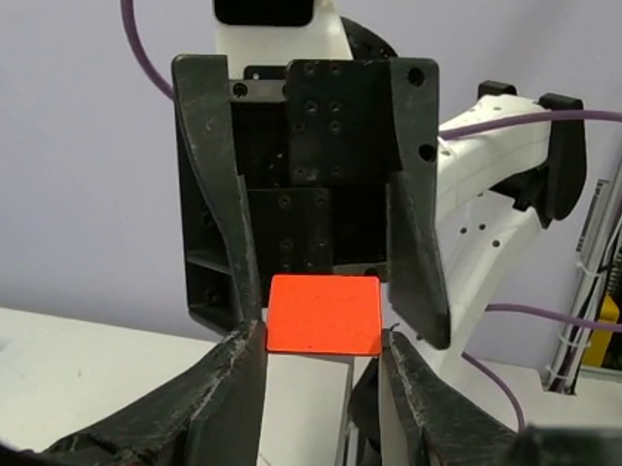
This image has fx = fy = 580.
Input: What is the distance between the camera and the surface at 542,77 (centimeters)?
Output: 70.4 cm or so.
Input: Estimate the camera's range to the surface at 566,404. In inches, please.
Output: It's 30.4 in away.
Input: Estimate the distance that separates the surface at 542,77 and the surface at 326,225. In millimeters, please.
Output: They're about 568 mm apart.
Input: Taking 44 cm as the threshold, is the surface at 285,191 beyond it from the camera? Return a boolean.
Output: false
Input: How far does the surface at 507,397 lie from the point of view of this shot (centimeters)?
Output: Estimated at 76.7 cm.
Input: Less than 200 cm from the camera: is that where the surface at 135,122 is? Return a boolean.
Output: true
